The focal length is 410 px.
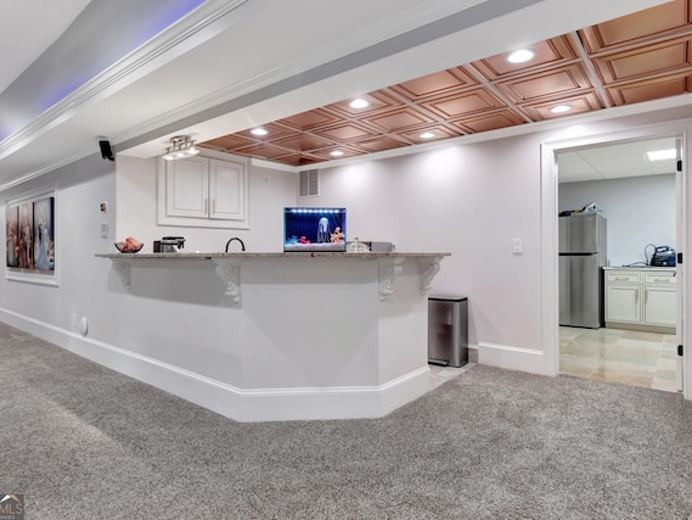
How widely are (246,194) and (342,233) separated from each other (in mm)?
2093

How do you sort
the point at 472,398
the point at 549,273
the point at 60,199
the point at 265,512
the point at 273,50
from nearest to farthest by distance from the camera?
the point at 265,512 < the point at 273,50 < the point at 472,398 < the point at 549,273 < the point at 60,199

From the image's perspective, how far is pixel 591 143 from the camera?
3499 millimetres

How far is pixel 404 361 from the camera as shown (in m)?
2.97

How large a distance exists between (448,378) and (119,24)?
3.57m

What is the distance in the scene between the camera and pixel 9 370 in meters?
3.72

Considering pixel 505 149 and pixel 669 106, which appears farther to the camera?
pixel 505 149

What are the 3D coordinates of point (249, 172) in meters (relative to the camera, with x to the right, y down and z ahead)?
(-1.17, -1.07, 5.03)

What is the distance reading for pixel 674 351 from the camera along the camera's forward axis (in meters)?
4.72

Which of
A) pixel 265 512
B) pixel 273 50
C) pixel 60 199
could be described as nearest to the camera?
pixel 265 512

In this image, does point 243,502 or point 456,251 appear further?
point 456,251

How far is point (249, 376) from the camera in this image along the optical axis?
2655mm

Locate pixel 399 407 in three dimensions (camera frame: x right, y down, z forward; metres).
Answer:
(0.36, 1.01, 2.84)

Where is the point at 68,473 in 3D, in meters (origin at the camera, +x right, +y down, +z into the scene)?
(-1.35, 1.03, 1.98)

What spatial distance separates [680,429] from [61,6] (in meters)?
4.89

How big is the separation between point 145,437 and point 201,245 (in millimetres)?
2483

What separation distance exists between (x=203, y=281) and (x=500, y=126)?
115 inches

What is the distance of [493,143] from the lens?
4.03 meters

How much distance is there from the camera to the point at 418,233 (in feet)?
14.8

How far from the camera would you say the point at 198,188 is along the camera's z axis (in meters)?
4.44

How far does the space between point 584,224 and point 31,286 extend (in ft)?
25.7

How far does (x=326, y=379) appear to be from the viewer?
8.83 ft
